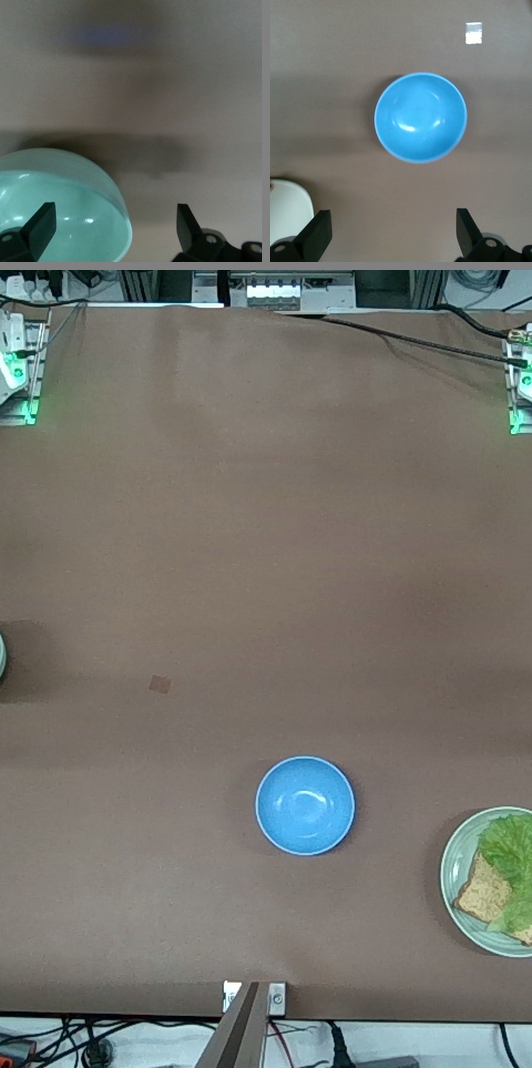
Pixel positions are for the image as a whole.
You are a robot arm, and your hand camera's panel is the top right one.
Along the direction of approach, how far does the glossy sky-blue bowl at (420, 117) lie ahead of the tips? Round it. 8 inches.
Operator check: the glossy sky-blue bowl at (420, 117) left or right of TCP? Right.
